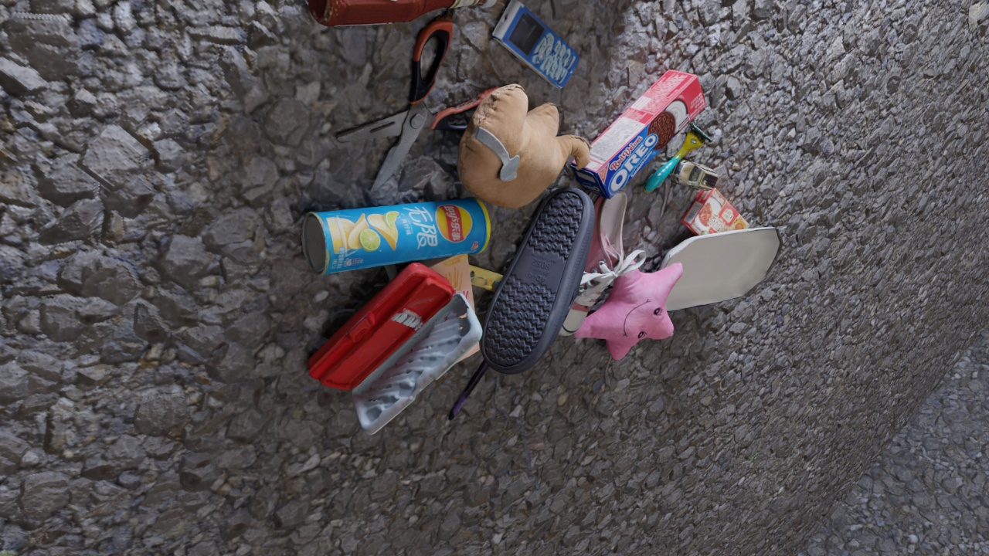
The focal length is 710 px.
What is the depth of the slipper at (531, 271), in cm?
96.6
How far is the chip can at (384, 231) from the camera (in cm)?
81.7
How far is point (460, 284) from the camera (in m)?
0.905
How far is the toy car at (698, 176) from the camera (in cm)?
111.8
